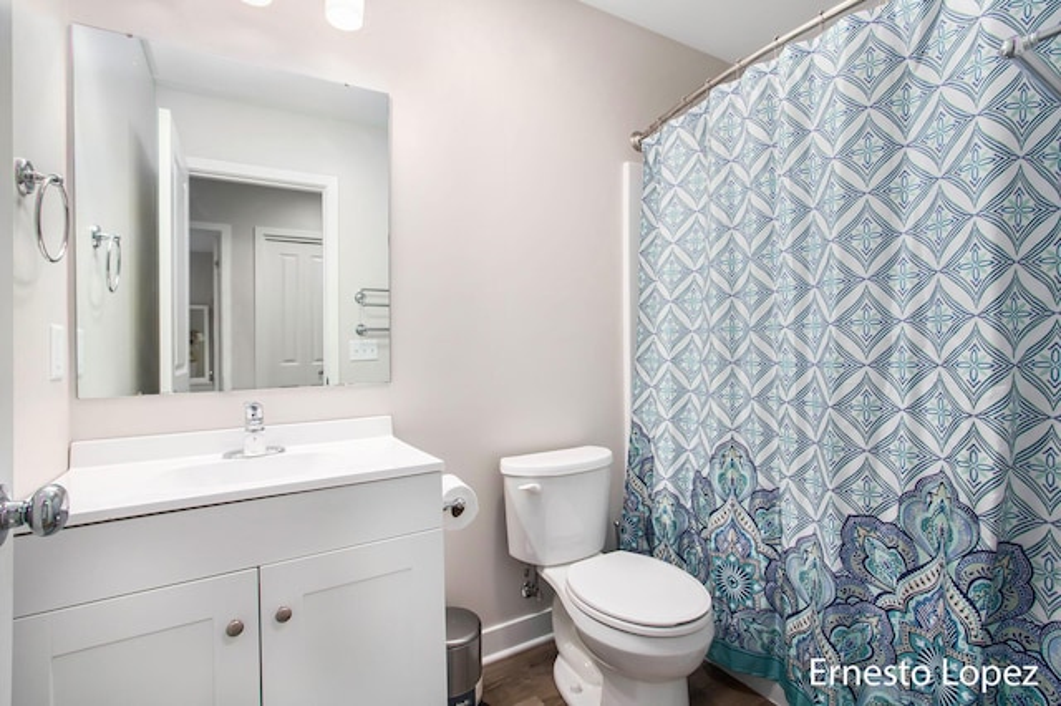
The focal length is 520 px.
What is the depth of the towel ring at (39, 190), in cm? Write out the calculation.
Endpoints: (18, 157), (58, 263)
Actual span: about 22.5 cm
Apparent span = sqrt((58 - 18)^2 + (263 - 157)^2) = 113 px
Distance = focal length * actual span / apparent span = 520 * 22.5 / 113 = 103.5 cm
